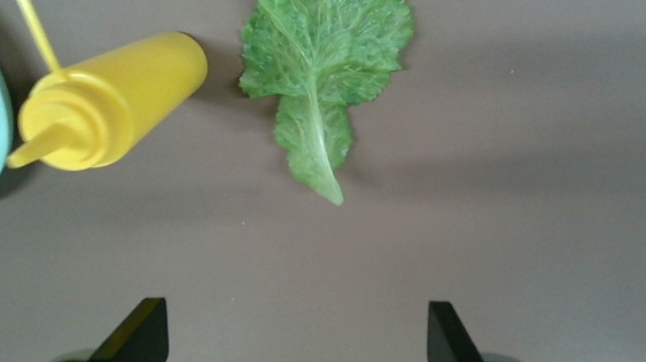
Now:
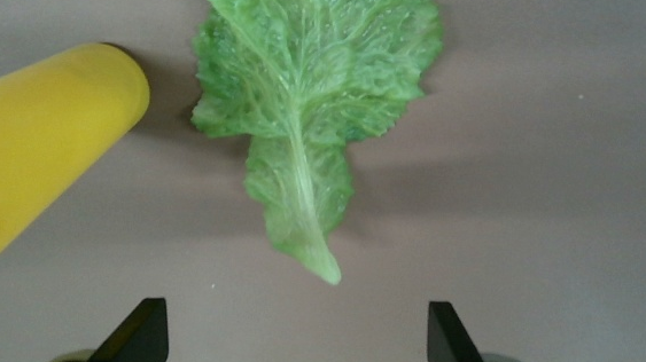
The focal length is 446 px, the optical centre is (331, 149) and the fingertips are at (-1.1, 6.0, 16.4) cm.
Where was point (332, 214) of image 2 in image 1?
[337, 156]
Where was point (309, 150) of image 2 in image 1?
[321, 107]
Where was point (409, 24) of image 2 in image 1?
[390, 19]
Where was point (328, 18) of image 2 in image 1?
[336, 14]
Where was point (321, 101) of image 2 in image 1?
[330, 72]
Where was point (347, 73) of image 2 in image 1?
[348, 50]
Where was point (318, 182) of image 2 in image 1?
[327, 131]
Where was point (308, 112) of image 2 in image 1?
[320, 80]
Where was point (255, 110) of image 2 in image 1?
[284, 77]
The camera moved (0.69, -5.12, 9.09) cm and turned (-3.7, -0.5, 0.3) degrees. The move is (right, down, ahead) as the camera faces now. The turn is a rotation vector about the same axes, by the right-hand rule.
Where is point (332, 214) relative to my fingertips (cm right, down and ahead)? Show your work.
In image 1: (337, 156)
Lens distortion: small
With the camera's turn undone = (337, 156) rotated by (3.7, 0.5, -0.3) degrees = (341, 127)
Parallax in y = 127 − 214 = -87 px
Pixels from centre = 127 − 149 = -22 px
Depth = (focal length × move down − pixels from centre × move ahead) ÷ parallax = (446 × (-5.12) − (-22) × 9.09) ÷ (-87) = (-2283.52 − (-199.98)) ÷ (-87) = -2083.54 ÷ (-87) = 23.9 cm
Right of the camera = (x − centre x) × depth ÷ focal length = (332 − 331) × 23.9 ÷ 446 = 0.1 cm
Down from the camera = (y − centre y) × depth ÷ focal length = (214 − 149) × 23.9 ÷ 446 = 3.5 cm
Offset = (right, down, depth) − fingertips = (0.1, 3.5, 23.9) − (-1.1, 6.0, 16.4) = (1.2, -2.5, 7.5) cm
Between the fingers? no
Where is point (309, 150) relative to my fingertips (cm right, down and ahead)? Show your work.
In image 1: (321, 107)
Lens distortion: small
With the camera's turn undone = (321, 107) rotated by (3.7, 0.5, -0.3) degrees = (325, 78)
Parallax in y = 78 − 150 = -72 px
Pixels from centre = 78 − 149 = -71 px
Depth = (focal length × move down − pixels from centre × move ahead) ÷ parallax = (446 × (-5.12) − (-71) × 9.09) ÷ (-72) = (-2283.52 − (-645.39)) ÷ (-72) = -1638.13 ÷ (-72) = 22.8 cm
Right of the camera = (x − centre x) × depth ÷ focal length = (309 − 331) × 22.8 ÷ 446 = -1.1 cm
Down from the camera = (y − centre y) × depth ÷ focal length = (150 − 149) × 22.8 ÷ 446 = 0.1 cm
Offset = (right, down, depth) − fingertips = (-1.1, 0.1, 22.8) − (-1.1, 6.0, 16.4) = (0.0, -5.9, 6.4) cm
Between the fingers? no
